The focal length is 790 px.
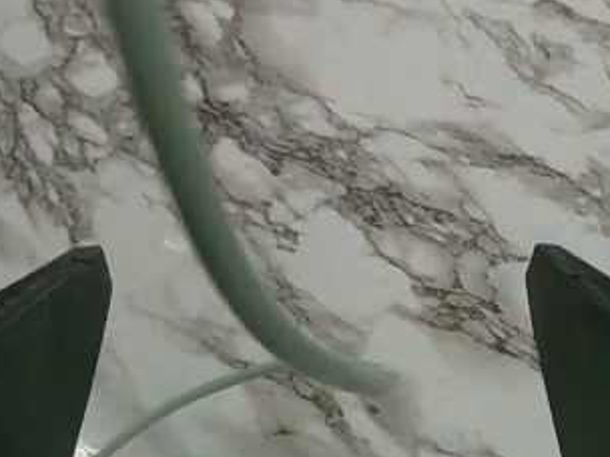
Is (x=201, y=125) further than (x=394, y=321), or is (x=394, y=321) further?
(x=201, y=125)

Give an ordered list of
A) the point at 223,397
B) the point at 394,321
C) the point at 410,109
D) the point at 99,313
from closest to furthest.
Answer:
the point at 99,313 → the point at 223,397 → the point at 394,321 → the point at 410,109

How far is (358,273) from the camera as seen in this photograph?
345 millimetres

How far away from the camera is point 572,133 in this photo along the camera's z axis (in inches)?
15.65

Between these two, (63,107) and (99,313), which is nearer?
(99,313)

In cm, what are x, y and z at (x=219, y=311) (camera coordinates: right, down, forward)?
(-3.5, 3.4, 33.1)

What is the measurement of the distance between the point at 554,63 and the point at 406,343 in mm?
194

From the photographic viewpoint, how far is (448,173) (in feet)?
1.239

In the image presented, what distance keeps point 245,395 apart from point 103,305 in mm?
168

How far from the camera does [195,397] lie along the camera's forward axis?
1.021ft

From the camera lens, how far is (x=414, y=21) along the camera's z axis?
1.422 ft

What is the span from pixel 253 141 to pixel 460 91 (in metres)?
0.114

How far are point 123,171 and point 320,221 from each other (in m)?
0.093

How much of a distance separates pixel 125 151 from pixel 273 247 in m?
0.086

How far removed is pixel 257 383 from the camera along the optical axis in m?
0.316

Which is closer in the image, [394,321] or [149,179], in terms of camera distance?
[394,321]

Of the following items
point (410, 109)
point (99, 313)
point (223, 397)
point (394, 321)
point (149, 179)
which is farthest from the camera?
point (410, 109)

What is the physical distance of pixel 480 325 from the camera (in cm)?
33.6

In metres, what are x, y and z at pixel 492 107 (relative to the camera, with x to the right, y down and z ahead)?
(0.098, -0.063, 0.403)

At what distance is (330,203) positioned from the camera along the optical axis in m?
0.363

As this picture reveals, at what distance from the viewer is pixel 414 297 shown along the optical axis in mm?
341

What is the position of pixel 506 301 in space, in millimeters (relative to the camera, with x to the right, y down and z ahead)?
(88, 32, 343)

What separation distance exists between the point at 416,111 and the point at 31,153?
0.186m
